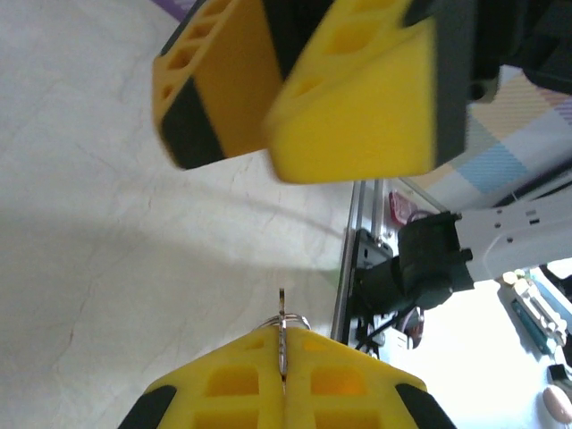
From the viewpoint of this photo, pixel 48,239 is 0.282 m away.
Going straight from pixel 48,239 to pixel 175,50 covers 0.245 m.
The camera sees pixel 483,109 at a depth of 0.565 m.
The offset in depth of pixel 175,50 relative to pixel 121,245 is -0.208 m.
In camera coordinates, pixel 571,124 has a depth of 0.557 m.
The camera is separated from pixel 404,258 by 0.382 m.
